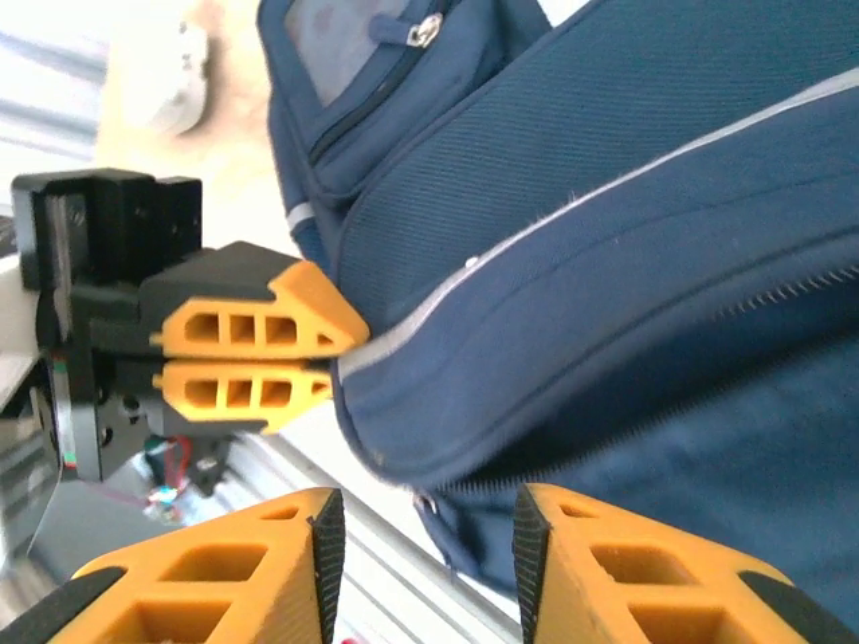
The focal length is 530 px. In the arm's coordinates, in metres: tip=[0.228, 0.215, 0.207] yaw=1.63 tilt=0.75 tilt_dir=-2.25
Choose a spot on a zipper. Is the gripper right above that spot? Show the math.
Zipper: pixel (389, 30)
Spot straight below the gripper: (597, 427)
Gap right in the image ≈ -0.097 m
Gap up in the image ≈ 0.168 m
Image right, in the arm's axes = (cos(yaw), sin(yaw)) = (cos(1.63), sin(1.63)) = (-0.059, 0.998)
Image up, in the arm's axes = (-sin(yaw), cos(yaw)) = (-0.998, -0.059)
Move = gap right · image right + gap up · image up = -0.097 · (-0.059, 0.998) + 0.168 · (-0.998, -0.059) = (-0.162, -0.107) m
New position = tip + move = (0.228, 0.215) + (-0.162, -0.107) = (0.066, 0.108) m
Length of the move = √((-0.162)² + (-0.107)²) = 0.194 m
Lined up (within 0.02 m)? 0.194 ≥ 0.02, so no
